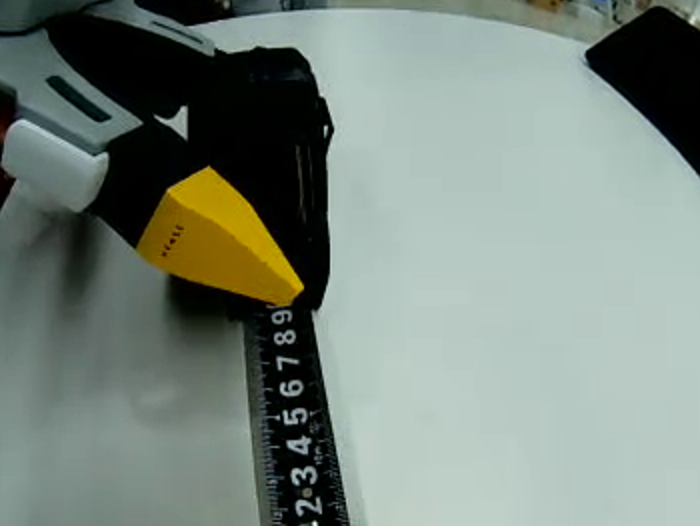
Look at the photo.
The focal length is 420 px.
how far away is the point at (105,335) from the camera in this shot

15.7 cm.

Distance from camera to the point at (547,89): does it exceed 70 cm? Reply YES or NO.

NO.

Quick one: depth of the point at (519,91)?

31.7 cm.

